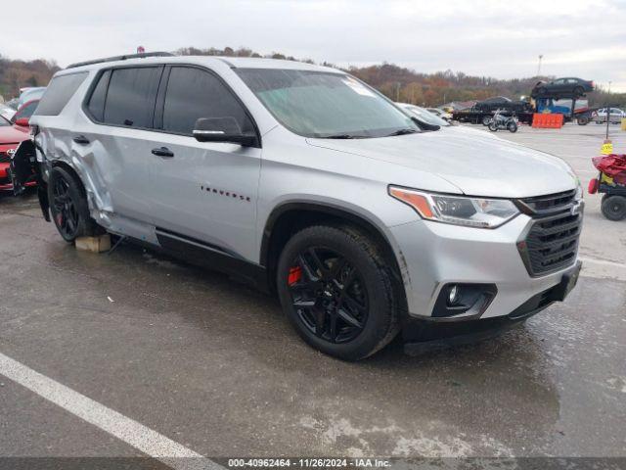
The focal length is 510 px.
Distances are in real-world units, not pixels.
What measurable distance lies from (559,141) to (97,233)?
2009 cm

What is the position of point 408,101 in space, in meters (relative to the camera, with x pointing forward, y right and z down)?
(70.88, 13.25, -18.55)

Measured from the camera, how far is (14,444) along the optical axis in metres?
2.39

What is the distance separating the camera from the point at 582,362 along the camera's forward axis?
3.16 m

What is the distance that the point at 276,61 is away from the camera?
13.2 feet

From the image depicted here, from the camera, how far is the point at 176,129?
12.5ft

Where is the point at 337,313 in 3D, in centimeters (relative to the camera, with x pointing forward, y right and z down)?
(302, 15, 47)

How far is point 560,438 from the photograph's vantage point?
246cm

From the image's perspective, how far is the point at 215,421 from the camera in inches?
101

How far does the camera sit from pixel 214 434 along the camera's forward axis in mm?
2457

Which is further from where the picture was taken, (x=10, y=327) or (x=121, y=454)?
(x=10, y=327)

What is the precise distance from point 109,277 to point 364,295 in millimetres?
2738

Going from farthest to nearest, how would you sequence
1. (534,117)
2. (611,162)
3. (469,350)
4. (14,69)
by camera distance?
(14,69) → (534,117) → (611,162) → (469,350)

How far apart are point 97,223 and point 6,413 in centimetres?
270

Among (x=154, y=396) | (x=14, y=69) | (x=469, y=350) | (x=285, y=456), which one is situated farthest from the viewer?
(x=14, y=69)

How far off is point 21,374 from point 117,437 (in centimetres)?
95

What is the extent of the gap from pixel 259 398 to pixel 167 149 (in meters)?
1.99

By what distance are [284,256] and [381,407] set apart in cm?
107

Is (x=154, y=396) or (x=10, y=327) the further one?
(x=10, y=327)

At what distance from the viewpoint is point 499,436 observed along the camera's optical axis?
2471 millimetres

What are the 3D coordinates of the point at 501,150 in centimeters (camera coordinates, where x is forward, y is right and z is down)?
(324, 120, -54)

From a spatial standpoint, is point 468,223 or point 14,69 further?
point 14,69

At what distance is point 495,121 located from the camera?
96.2 ft
